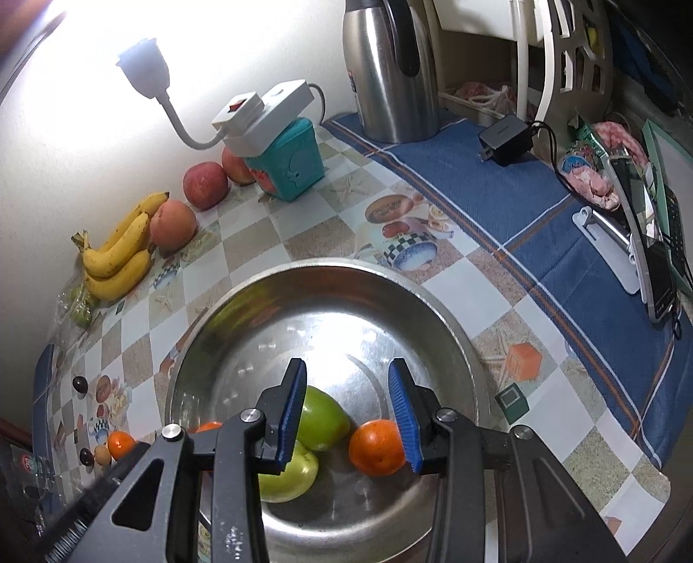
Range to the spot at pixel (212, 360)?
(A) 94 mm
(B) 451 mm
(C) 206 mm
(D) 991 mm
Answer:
C
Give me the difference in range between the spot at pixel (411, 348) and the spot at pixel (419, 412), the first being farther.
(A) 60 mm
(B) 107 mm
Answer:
B
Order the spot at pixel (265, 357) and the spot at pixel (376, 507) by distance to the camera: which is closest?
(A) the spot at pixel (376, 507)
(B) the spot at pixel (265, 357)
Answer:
A
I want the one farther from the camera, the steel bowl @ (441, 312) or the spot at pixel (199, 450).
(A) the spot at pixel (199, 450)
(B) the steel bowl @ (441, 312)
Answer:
B
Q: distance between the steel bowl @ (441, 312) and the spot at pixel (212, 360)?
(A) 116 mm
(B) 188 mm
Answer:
B
